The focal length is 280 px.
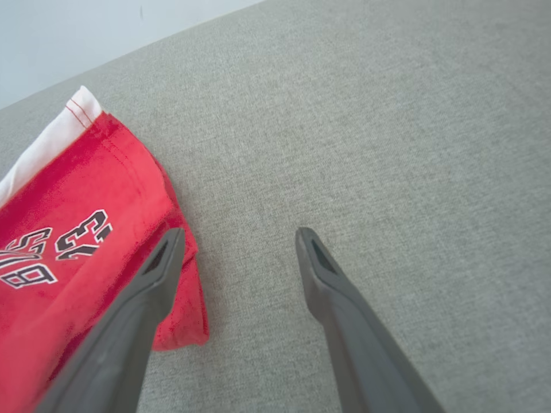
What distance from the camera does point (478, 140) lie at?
14.9cm

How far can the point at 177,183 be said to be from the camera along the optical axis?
0.16m

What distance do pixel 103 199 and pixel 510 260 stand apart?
0.20 meters

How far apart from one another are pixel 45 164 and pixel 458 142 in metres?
0.23

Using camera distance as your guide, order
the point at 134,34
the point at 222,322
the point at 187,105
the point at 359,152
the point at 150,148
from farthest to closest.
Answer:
the point at 134,34
the point at 187,105
the point at 150,148
the point at 359,152
the point at 222,322

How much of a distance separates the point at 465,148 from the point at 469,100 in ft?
0.12

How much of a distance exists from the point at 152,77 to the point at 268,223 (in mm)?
194

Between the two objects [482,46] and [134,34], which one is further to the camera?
[134,34]

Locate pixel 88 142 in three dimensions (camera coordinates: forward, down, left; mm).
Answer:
(163, -40, 116)

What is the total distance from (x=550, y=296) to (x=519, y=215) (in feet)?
0.11

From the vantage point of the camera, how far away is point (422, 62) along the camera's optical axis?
0.614 feet

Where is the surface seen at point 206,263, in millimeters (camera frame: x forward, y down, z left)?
(136, 28, 34)

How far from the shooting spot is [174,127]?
19.0 centimetres

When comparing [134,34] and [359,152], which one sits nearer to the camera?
[359,152]

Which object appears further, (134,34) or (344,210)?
(134,34)

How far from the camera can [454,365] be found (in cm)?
10.5

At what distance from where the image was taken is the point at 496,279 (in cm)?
11.6

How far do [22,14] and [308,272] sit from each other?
58.5cm

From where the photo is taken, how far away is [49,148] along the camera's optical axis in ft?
0.50

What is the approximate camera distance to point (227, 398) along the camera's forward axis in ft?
0.36

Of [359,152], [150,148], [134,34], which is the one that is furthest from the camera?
[134,34]

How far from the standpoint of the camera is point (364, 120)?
166mm

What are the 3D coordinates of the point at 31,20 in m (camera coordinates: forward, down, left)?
(0.386, -0.292, 0.380)
